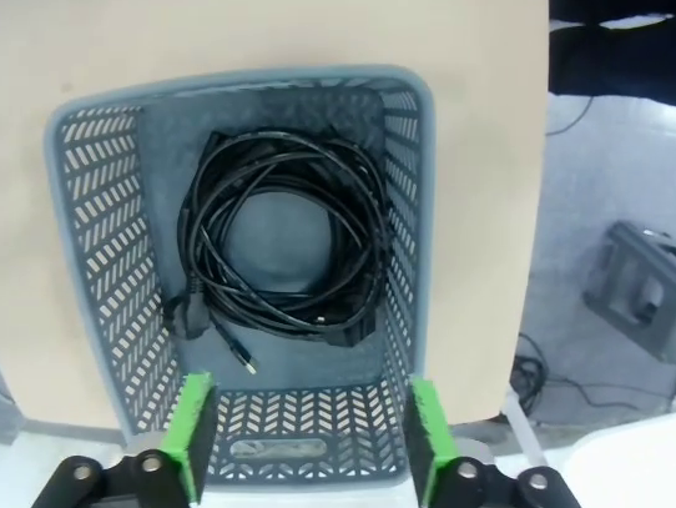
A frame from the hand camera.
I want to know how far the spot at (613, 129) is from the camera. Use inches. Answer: 46.1 in
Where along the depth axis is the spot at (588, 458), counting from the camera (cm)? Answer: 50.8 cm
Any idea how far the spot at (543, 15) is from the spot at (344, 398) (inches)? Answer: 15.4 in
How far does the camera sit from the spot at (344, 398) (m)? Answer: 0.422 m
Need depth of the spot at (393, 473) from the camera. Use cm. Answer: 33.4 cm
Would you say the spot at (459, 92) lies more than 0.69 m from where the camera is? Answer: No
